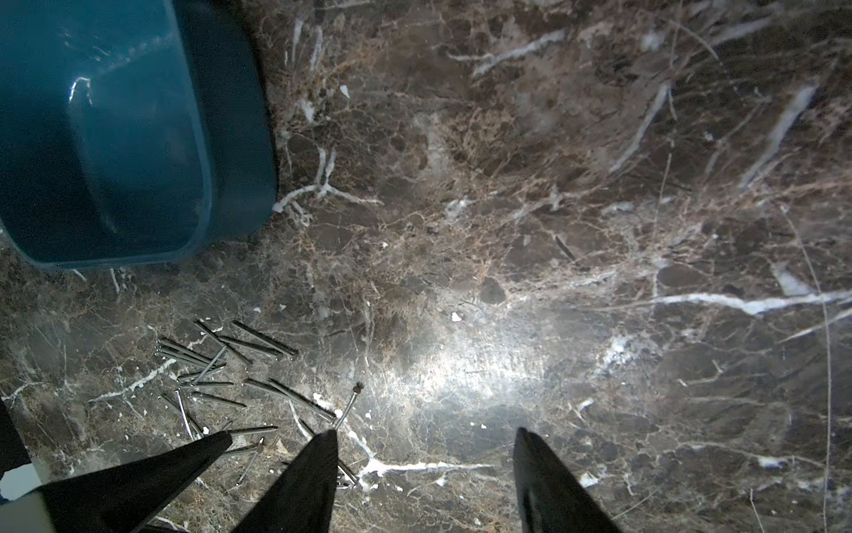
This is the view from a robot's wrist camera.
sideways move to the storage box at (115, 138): Left by 276mm
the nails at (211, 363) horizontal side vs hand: Left
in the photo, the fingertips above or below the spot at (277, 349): Below
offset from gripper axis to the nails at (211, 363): Left by 208mm, down by 117mm
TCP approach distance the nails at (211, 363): 160mm
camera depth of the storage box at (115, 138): 266mm
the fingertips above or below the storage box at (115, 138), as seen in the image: Below
